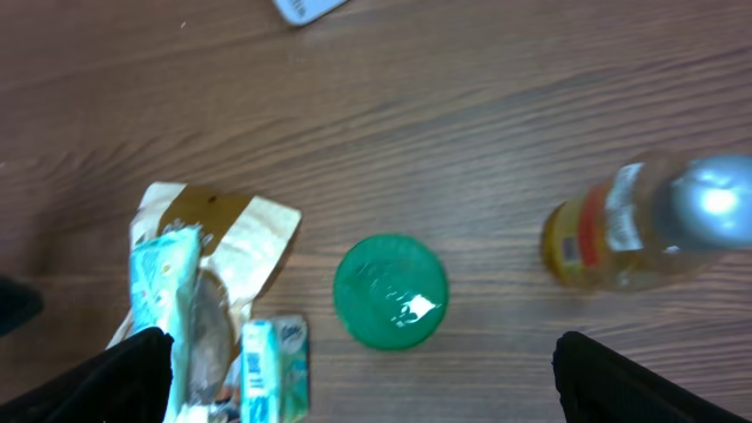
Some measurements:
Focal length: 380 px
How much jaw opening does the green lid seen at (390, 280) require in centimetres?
6.3
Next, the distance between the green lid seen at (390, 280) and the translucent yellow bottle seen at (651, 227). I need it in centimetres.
12.2
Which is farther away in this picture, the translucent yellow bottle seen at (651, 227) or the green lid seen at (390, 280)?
green lid
